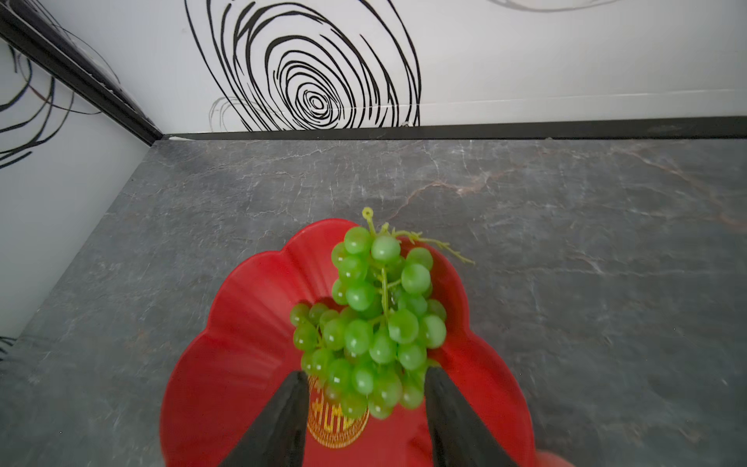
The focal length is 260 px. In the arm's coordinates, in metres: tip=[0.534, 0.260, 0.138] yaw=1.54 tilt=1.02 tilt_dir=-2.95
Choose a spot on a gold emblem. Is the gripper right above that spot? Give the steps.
Gold emblem: pixel (333, 429)
Spot straight below the gripper: (412, 387)
Error right in the image ≈ -0.071 m
Error up in the image ≈ -0.025 m
Image right, in the arm's axes = (cos(yaw), sin(yaw)) = (cos(1.54), sin(1.54)) = (0.031, 1.000)
Image up, in the arm's axes = (-sin(yaw), cos(yaw)) = (-1.000, 0.031)
Move = error right × image right + error up × image up = -0.071 × (0.031, 1.000) + (-0.025) × (-1.000, 0.031) = (0.023, -0.072) m
Goal = tip + move = (0.534, 0.260) + (0.023, -0.072) = (0.557, 0.188) m
Distance to move = √(0.023² + (-0.072)²) = 0.076 m
Lined up (within 0.02 m)? 0.076 ≥ 0.02, so no
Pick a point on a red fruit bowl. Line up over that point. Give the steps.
Red fruit bowl: pixel (242, 355)
Spot straight below the gripper: (412, 387)
Error right in the image ≈ -0.155 m
Error up in the image ≈ 0.024 m
Image right, in the arm's axes = (cos(yaw), sin(yaw)) = (cos(1.54), sin(1.54)) = (0.031, 1.000)
Image up, in the arm's axes = (-sin(yaw), cos(yaw)) = (-1.000, 0.031)
Move = error right × image right + error up × image up = -0.155 × (0.031, 1.000) + 0.024 × (-1.000, 0.031) = (-0.029, -0.154) m
Goal = tip + move = (0.534, 0.260) + (-0.029, -0.154) = (0.505, 0.106) m
Distance to move = √((-0.029)² + (-0.154)²) = 0.157 m
Already lined up (within 0.02 m)? 0.157 ≥ 0.02, so no
